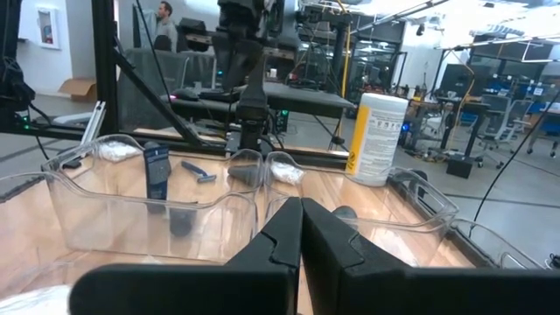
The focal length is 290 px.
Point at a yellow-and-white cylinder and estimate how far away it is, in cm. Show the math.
Position in the image: (381, 112)
Edge pixels: (365, 184), (385, 96)
Size in pixels = sqrt((385 - 365)**2 + (184 - 96)**2) = 90 px
Real size ~ 21.1 cm
Depth = focal length * real size / size in pixels = 290 * 21.1 / 90 = 68.0 cm
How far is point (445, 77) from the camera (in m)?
4.818
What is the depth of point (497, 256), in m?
0.449
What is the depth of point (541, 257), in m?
2.372
